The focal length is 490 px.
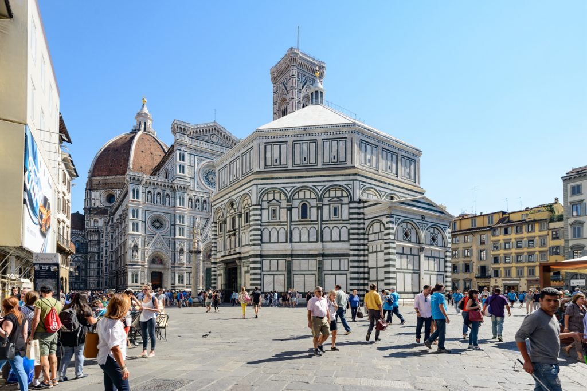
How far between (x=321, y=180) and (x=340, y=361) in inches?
1127

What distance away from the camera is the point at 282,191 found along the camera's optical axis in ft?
129

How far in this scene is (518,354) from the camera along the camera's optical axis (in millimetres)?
12000

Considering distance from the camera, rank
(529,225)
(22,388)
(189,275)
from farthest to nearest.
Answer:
1. (189,275)
2. (529,225)
3. (22,388)

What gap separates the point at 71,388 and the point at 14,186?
32.6ft

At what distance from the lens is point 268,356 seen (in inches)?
450

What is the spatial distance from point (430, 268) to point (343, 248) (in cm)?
749

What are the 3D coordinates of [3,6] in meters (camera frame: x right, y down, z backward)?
(-9.53, -6.23, -16.00)

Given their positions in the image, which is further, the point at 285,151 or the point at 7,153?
the point at 285,151

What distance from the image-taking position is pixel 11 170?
15961 millimetres

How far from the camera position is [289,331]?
1717 cm

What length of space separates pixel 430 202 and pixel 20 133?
3071cm

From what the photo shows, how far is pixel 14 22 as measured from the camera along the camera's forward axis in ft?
54.9

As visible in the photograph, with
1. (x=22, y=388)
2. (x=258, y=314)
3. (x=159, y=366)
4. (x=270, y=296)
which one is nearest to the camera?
(x=22, y=388)

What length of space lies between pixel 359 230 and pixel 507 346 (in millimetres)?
24197

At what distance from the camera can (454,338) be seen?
15242 millimetres

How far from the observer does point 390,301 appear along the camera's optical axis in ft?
65.3

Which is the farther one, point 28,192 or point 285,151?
point 285,151

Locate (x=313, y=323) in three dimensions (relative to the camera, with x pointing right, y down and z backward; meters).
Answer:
(0.47, 3.03, -11.52)

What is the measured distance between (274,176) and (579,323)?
98.5 feet

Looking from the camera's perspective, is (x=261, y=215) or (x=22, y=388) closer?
(x=22, y=388)

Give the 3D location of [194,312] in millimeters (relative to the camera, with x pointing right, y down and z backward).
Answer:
(-6099, 7213, -30062)

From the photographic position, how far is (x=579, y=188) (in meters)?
50.3
